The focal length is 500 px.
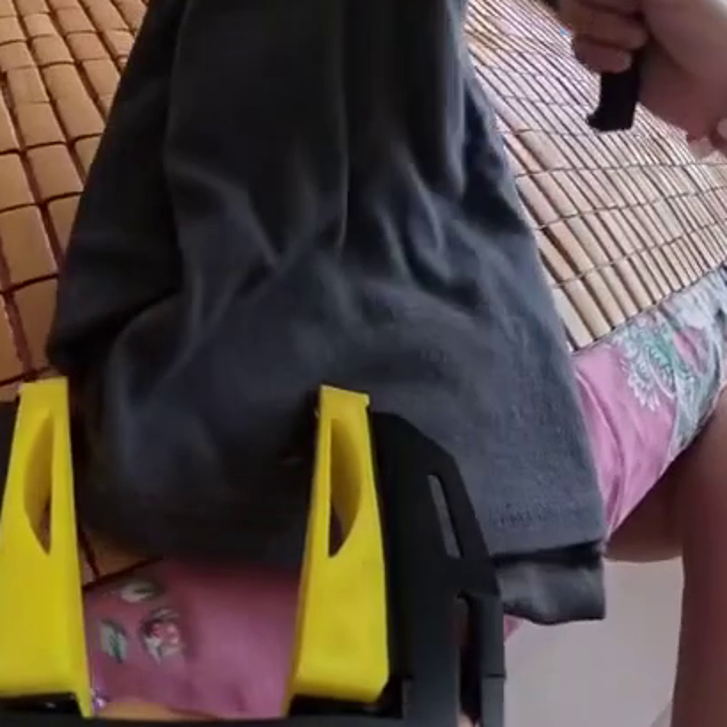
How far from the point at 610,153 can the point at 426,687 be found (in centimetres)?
50.5

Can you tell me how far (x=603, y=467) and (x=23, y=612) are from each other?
0.277 m

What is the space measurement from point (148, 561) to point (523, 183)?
0.322m

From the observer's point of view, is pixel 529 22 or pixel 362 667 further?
pixel 529 22

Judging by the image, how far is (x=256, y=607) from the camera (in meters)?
0.155

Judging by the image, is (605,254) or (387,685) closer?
(387,685)

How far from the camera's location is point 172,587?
14.4 centimetres

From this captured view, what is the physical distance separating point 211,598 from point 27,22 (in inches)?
14.24

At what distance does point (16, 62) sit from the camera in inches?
8.33

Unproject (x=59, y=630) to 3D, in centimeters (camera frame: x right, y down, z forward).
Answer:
(-4.0, 3.8, 5.4)

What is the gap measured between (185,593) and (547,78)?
1.789 feet

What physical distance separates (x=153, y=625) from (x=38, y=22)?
1.189 ft

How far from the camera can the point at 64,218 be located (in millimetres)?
180

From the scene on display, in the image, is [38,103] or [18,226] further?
[38,103]

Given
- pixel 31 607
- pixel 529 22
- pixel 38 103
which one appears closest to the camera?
pixel 31 607

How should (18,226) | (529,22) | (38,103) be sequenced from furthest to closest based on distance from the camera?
(529,22) > (38,103) > (18,226)

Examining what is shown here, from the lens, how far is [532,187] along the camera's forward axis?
0.336 metres

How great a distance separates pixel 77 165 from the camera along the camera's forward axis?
0.643 feet

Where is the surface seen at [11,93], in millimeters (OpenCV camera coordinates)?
(-178, -153, 199)

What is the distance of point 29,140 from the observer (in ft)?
0.622

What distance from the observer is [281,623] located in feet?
0.514

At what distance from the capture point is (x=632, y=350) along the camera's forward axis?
31.5 cm

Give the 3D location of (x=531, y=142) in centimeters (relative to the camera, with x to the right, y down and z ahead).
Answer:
(13.9, -16.7, 37.0)
